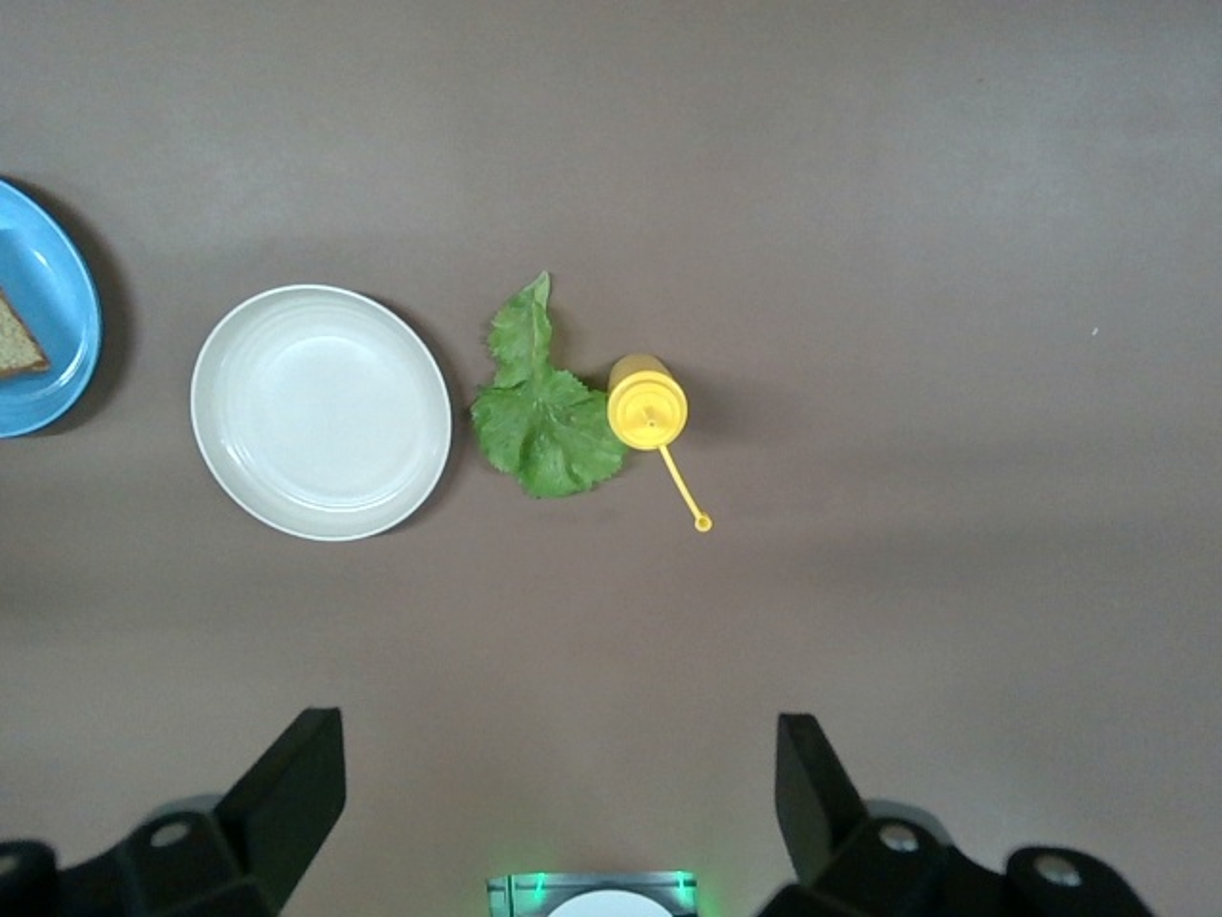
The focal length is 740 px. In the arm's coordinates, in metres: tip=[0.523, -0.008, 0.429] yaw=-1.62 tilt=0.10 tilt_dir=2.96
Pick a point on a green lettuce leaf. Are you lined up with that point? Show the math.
Green lettuce leaf: pixel (545, 434)
Where the gripper would land: (602, 428)
Gap right in the image ~ -0.045 m
Gap up in the image ~ -0.007 m
Image right, in the arm's axes = (cos(yaw), sin(yaw)) = (cos(-1.62), sin(-1.62)) = (-0.049, -0.999)
Image up, in the arm's axes = (-sin(yaw), cos(yaw)) = (0.999, -0.049)
Move = gap right * image right + gap up * image up = -0.045 * (-0.049, -0.999) + (-0.007) * (0.999, -0.049) = (-0.005, 0.045) m
New position = tip + move = (0.523, -0.008) + (-0.005, 0.045) = (0.518, 0.037) m
Distance to move = sqrt((-0.005)**2 + 0.045**2) = 0.045 m
Lined up (within 0.02 m)? 0.045 >= 0.02, so no
